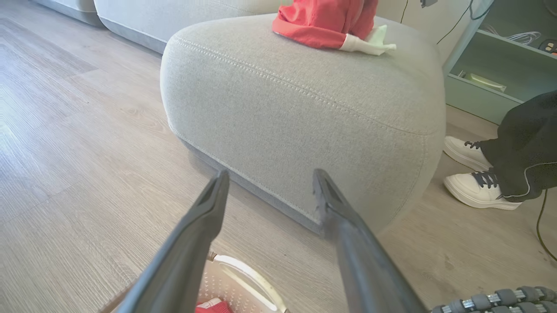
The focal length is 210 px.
Looking at point (228,103) and point (262,291), the camera sits closer to point (262,291).
Looking at point (100,73) and point (384,188), the camera sits closer to point (384,188).
Given point (49,251) and point (454,208), the farther one from the lens is point (454,208).
The scene depth at point (468,280) is 492 mm.
Point (454,208) lies at a distance from point (49,251) of about 1055 mm.
